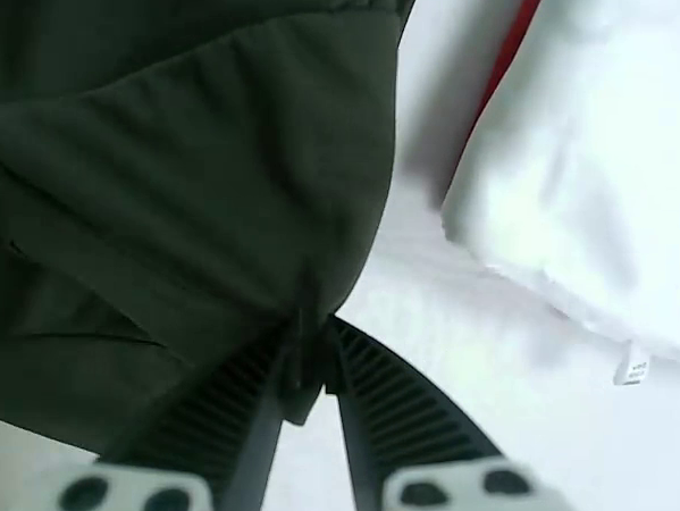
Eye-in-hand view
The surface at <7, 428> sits 21.6 centimetres from the camera.
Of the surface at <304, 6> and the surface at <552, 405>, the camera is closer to the surface at <304, 6>.
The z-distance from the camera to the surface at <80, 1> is 16.8 centimetres.
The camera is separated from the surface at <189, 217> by 16.7 centimetres.
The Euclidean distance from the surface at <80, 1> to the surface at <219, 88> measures 5.4 centimetres.
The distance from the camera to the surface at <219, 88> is 16.7 centimetres.
